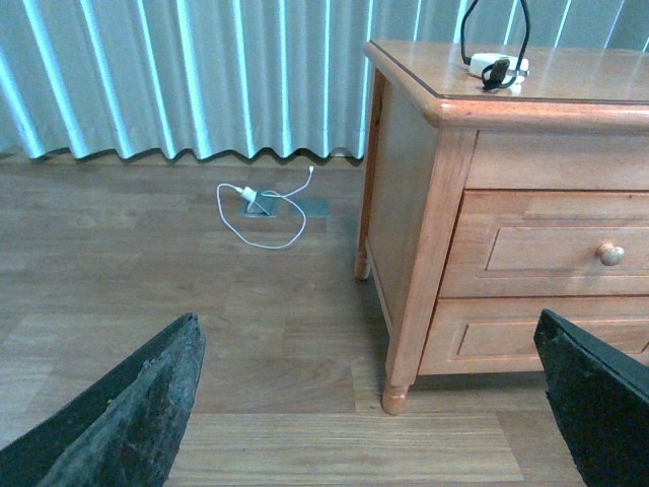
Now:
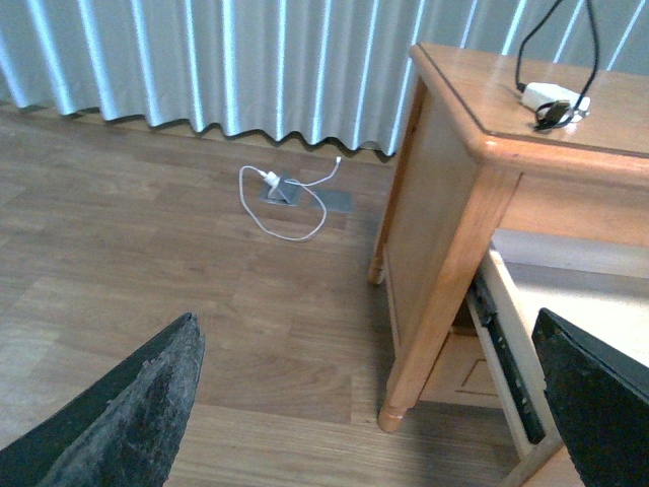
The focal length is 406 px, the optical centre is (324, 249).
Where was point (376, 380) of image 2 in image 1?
[375, 368]
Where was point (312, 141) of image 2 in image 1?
[284, 154]
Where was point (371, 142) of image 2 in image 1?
[341, 148]
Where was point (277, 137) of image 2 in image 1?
[249, 155]
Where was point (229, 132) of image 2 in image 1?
[201, 155]
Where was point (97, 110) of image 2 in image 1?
[67, 149]
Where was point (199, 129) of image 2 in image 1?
[171, 156]
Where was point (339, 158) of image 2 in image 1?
[312, 168]
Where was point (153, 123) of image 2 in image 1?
[125, 155]
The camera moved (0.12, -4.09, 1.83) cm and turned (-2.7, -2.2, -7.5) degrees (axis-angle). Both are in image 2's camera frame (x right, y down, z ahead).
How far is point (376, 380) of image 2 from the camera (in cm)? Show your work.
In image 1: (375, 368)
Lens distortion: small
Corrected for the turn = (375, 368) rotated by (2.7, 2.2, 7.5) degrees = (375, 355)
Shift in y = 355 − 380 = -25 px
Pixels from centre = 355 − 249 = 106 px
Depth = (focal length × move down − pixels from centre × move ahead) ÷ shift = (406 × (-4.09) − 106 × 1.83) ÷ (-25) = (-1660.54 − 193.98) ÷ (-25) = -1854.52 ÷ (-25) = 74.2 cm
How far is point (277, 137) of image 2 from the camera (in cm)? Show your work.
In image 1: (249, 155)
Lens distortion: small
Corrected for the turn = (249, 155) rotated by (2.7, 2.2, 7.5) degrees = (278, 127)
Shift in y = 127 − 137 = -10 px
Pixels from centre = 127 − 249 = -122 px
Depth = (focal length × move down − pixels from centre × move ahead) ÷ shift = (406 × (-4.09) − (-122) × 1.83) ÷ (-10) = (-1660.54 − (-223.26)) ÷ (-10) = -1437.28 ÷ (-10) = 143.7 cm
